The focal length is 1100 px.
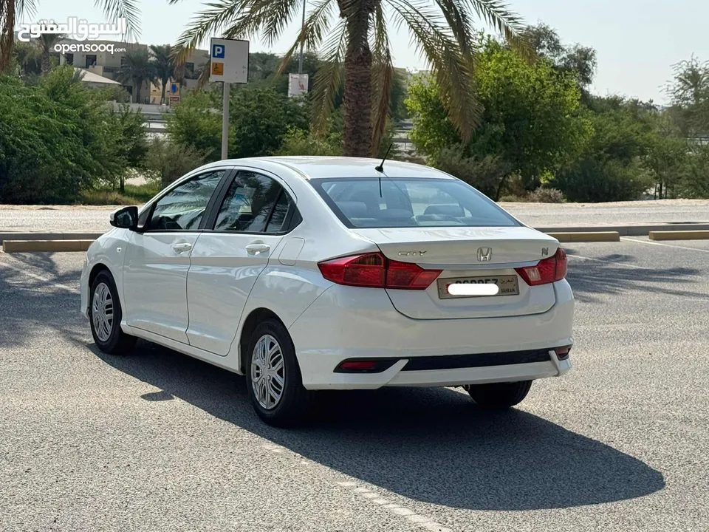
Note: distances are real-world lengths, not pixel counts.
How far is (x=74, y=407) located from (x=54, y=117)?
29.1m

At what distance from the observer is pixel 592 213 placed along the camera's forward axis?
1033 inches

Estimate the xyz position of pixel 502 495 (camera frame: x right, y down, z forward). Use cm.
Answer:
(71, 110, 530)

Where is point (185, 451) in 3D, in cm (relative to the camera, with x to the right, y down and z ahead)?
(-91, 100, 592)

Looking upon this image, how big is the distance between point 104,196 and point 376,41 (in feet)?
59.2

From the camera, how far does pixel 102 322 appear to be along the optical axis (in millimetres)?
8633

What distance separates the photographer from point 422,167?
756 cm

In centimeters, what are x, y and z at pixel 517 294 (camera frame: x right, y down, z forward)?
(93, 16, 629)

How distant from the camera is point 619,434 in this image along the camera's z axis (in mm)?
6559

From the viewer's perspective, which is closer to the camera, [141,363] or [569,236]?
[141,363]

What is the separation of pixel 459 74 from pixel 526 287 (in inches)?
540

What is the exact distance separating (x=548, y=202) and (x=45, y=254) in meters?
29.0

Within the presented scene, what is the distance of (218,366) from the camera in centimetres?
770

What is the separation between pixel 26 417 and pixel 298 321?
5.84 feet

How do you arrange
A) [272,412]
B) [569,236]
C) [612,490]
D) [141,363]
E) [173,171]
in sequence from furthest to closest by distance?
[173,171] > [569,236] > [141,363] > [272,412] > [612,490]

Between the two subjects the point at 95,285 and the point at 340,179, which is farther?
the point at 95,285

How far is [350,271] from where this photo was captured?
236 inches

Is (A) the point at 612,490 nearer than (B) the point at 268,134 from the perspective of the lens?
Yes

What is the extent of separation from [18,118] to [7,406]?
87.4 feet

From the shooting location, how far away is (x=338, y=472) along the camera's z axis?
563 centimetres

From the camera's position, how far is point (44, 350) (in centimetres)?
863

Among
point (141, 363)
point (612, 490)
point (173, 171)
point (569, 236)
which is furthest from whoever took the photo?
point (173, 171)

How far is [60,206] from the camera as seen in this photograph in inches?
1030
